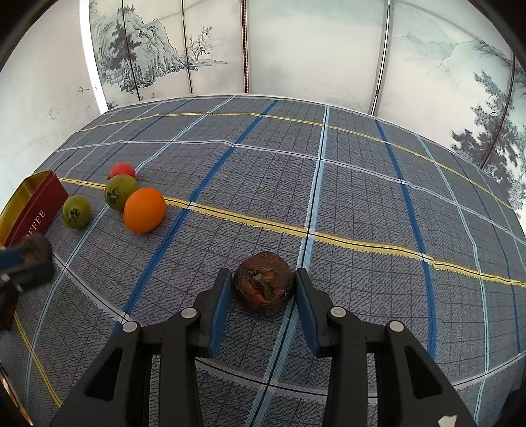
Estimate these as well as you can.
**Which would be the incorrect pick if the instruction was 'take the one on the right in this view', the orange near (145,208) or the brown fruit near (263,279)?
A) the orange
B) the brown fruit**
A

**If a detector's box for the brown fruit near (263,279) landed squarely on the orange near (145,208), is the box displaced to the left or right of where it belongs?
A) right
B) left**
B

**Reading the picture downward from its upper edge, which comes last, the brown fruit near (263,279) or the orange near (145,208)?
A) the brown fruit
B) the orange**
A

